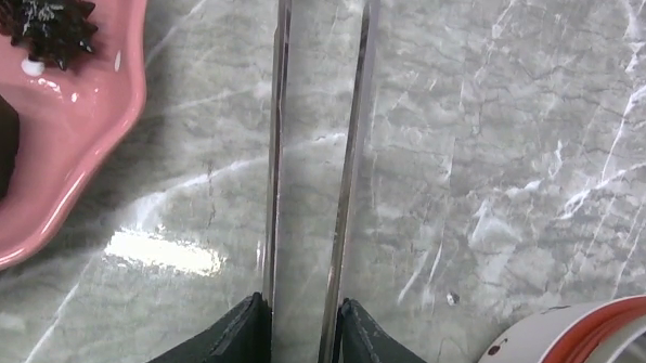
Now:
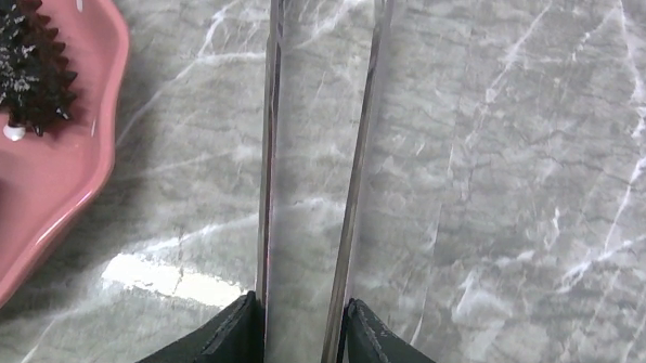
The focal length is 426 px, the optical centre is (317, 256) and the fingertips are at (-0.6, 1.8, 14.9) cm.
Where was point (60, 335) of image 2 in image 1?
[99, 272]
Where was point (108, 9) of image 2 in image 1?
out of view
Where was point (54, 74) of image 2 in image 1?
[75, 3]
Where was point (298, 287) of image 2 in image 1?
[325, 219]
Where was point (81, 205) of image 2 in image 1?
[111, 149]
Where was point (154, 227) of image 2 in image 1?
[182, 164]
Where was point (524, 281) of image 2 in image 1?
[531, 208]
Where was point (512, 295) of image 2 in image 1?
[521, 222]
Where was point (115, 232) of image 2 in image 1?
[144, 170]
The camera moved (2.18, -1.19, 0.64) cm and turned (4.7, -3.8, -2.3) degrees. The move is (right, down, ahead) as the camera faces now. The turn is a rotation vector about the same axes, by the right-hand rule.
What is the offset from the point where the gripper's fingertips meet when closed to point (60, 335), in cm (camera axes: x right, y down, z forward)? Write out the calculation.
Match in image 1: (99, 272)
Lens distortion: small
Corrected for the turn = (99, 272) rotated by (-4.7, 3.8, 2.3) degrees = (131, 298)
Disparity in x = 131 - 60 = 71 px
Pixels from centre = 131 - 317 = -186 px
Depth = (focal length * move right - pixels from centre * move ahead) / disparity = (426 * 2.18 - (-186) * 0.64) / 71 = (928.68 - (-119.04)) / 71 = 1047.72 / 71 = 14.8 cm
Right of the camera = (x - centre x) * depth / focal length = (60 - 317) * 14.8 / 426 = -8.9 cm
Down from the camera = (y - centre y) * depth / focal length = (335 - 256) * 14.8 / 426 = 2.7 cm
Offset = (right, down, depth) - fingertips = (-8.9, 2.7, 14.8) - (-0.6, 1.8, 14.9) = (-8.3, 0.9, -0.1) cm
Between the fingers? no
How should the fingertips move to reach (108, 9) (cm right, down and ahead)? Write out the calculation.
Match in image 1: out of view, so can't triangulate
Depth by eye ≈ 14.7 cm
Right of the camera ≈ -7.3 cm
Down from the camera ≈ -8.7 cm
Offset = (right, down, depth) - fingertips = (-7.3, -8.7, 14.7) - (-0.6, 1.8, 14.9) = (-6.7, -10.5, -0.2) cm
Between the fingers? no
